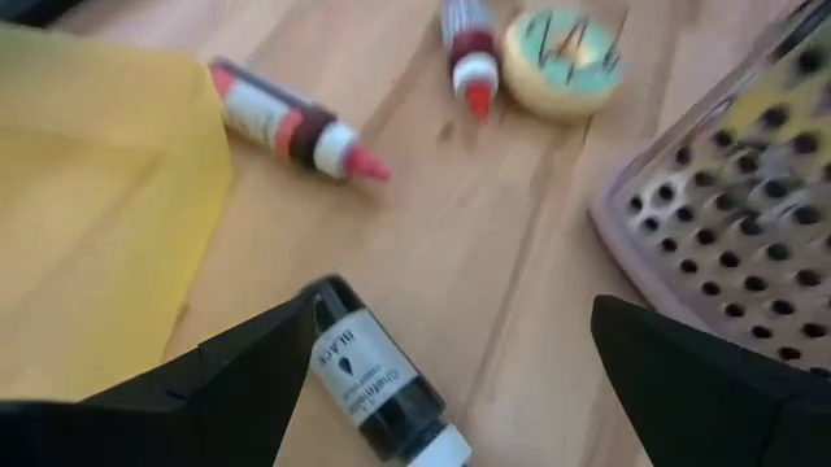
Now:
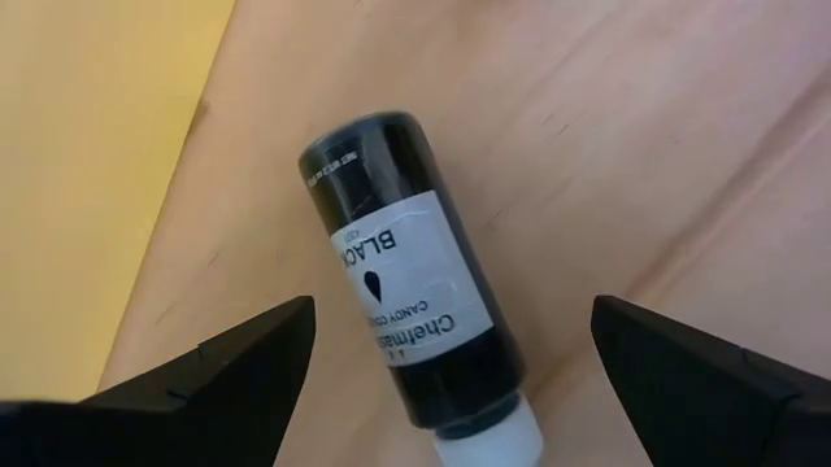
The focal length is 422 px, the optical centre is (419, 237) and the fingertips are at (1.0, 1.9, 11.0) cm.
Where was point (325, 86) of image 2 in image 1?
[273, 280]
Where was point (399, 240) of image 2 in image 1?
[354, 334]
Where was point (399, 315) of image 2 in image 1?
[365, 377]
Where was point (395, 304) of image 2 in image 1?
[362, 371]
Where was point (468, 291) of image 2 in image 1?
[399, 357]
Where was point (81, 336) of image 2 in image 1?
out of view
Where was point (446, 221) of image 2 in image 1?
[376, 321]
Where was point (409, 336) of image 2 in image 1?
[374, 388]
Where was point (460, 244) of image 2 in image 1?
[387, 335]
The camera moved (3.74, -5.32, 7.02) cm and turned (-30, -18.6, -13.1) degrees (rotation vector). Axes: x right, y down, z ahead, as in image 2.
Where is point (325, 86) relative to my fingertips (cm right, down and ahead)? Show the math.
Match in image 1: (273, 280)
Lens distortion: small
Without the rotation = (273, 280) rotated by (30, 18.6, 13.1) degrees = (431, 31)
Shift in x = 431 − 325 = 106 px
Pixels from centre = 431 − 419 = 12 px
Depth = (focal length × move right − pixels from centre × move ahead) ÷ shift = (422 × 3.74 − 12 × 7.02) ÷ 106 = (1578.28 − 84.24) ÷ 106 = 1494.04 ÷ 106 = 14.1 cm
Right of the camera = (x − centre x) × depth ÷ focal length = (325 − 419) × 14.1 ÷ 422 = -3.1 cm
Down from the camera = (y − centre y) × depth ÷ focal length = (86 − 237) × 14.1 ÷ 422 = -5.0 cm
Offset = (right, down, depth) − fingertips = (-3.1, -5.0, 14.1) − (1.0, 1.9, 11.0) = (-4.1, -6.9, 3.1) cm
Is that point where the fingertips would close? no
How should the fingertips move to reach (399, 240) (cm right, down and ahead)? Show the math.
Match in image 1: (354, 334)
Lens distortion: small
Without the rotation = (354, 334) rotated by (30, 18.6, 13.1) degrees = (500, 106)
Shift in y = 106 − 240 = -134 px
Pixels from centre = 106 − 237 = -131 px
Depth = (focal length × move down − pixels from centre × move ahead) ÷ shift = (422 × (-5.32) − (-131) × 7.02) ÷ (-134) = (-2245.04 − (-919.62)) ÷ (-134) = -1325.42 ÷ (-134) = 9.9 cm
Right of the camera = (x − centre x) × depth ÷ focal length = (399 − 419) × 9.9 ÷ 422 = -0.5 cm
Down from the camera = (y − centre y) × depth ÷ focal length = (240 − 237) × 9.9 ÷ 422 = 0.1 cm
Offset = (right, down, depth) − fingertips = (-0.5, 0.1, 9.9) − (1.0, 1.9, 11.0) = (-1.5, -1.8, -1.1) cm
Is that point where the fingertips would close? no
